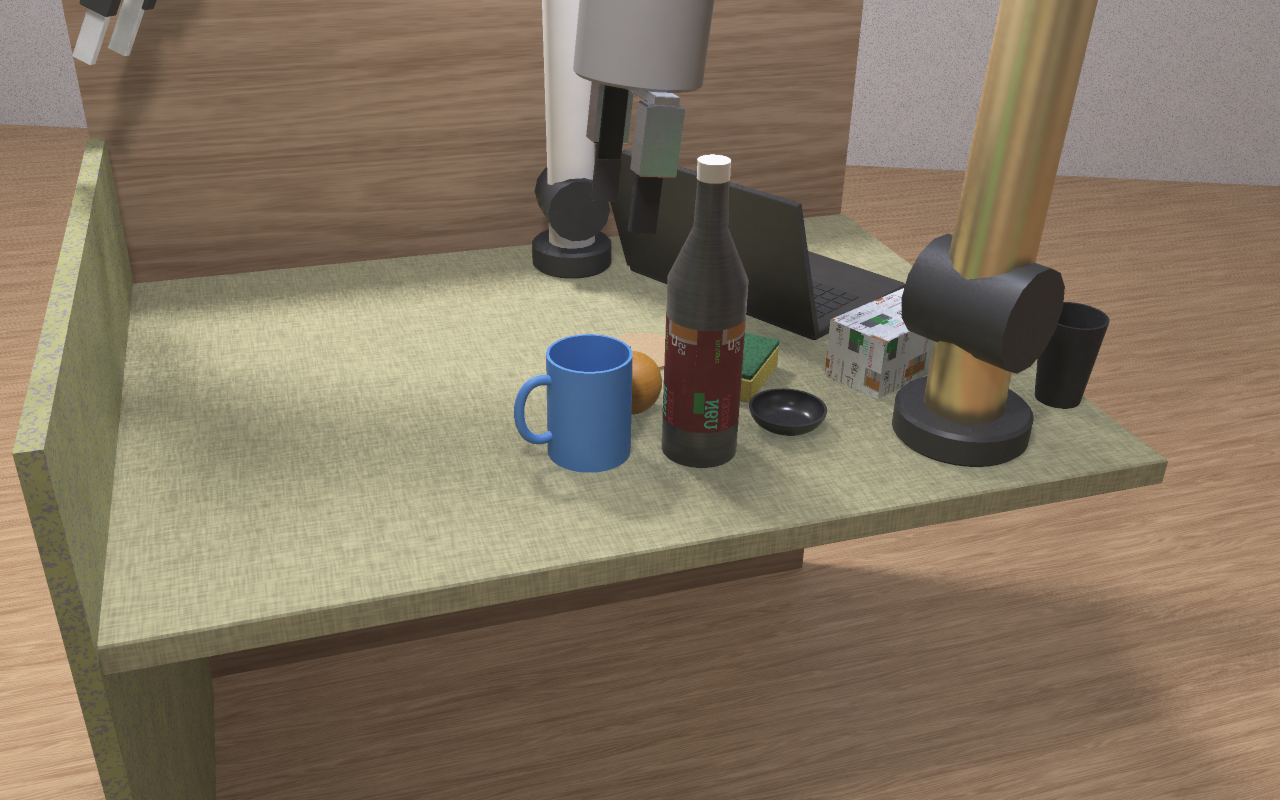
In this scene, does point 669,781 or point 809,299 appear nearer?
point 809,299

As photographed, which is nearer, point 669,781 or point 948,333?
point 948,333

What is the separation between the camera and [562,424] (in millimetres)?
1163

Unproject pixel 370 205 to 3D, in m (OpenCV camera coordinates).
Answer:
(-0.363, -0.262, 1.630)

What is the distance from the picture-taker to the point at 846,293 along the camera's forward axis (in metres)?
1.541

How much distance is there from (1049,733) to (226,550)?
1.318 meters

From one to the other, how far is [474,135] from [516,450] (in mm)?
590

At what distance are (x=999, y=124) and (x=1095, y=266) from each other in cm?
259.5

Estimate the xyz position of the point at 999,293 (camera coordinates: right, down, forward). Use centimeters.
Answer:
(33.5, -9.9, 112.6)

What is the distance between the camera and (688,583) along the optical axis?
6.986ft

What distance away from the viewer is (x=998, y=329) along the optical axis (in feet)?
3.687

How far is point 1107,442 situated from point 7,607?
1.776 metres

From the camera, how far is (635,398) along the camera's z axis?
4.090ft

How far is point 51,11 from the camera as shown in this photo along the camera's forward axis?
4226mm

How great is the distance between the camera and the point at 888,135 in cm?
418.1

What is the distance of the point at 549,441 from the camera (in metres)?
1.185

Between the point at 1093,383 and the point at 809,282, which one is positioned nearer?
the point at 809,282
